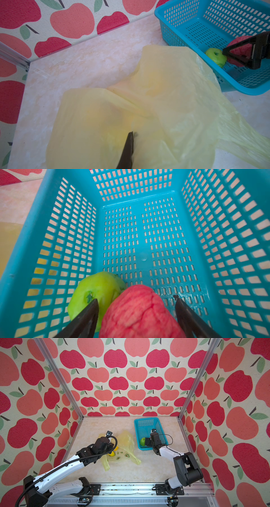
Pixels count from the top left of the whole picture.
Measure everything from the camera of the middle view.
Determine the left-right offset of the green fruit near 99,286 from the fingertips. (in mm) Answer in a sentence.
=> The side offset from the fingertips to the green fruit near 99,286 works out to 42 mm left.
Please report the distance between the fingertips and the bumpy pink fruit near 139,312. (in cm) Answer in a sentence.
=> From the fingertips, the distance to the bumpy pink fruit near 139,312 comes to 2.0 cm.
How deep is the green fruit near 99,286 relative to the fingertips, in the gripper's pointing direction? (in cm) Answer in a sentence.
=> In the gripper's forward direction, the gap from the tips to the green fruit near 99,286 measures 1.8 cm.
